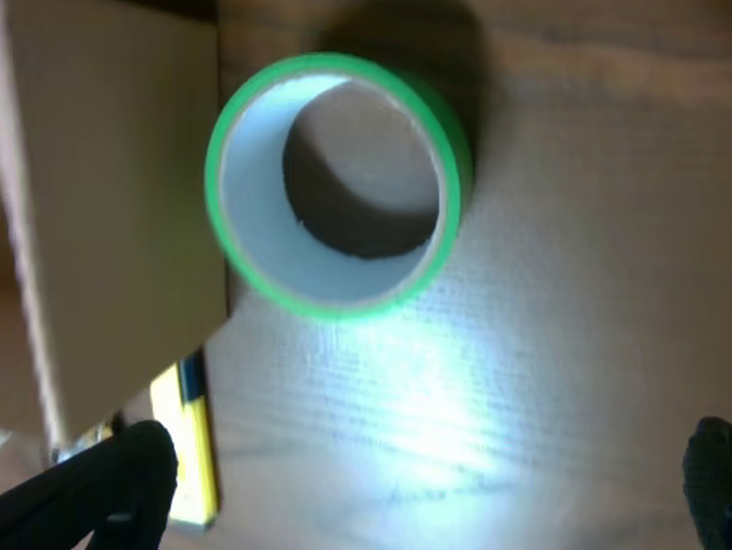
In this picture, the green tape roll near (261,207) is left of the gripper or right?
Left, no doubt.
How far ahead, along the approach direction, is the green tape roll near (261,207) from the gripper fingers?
It's 12.8 cm.
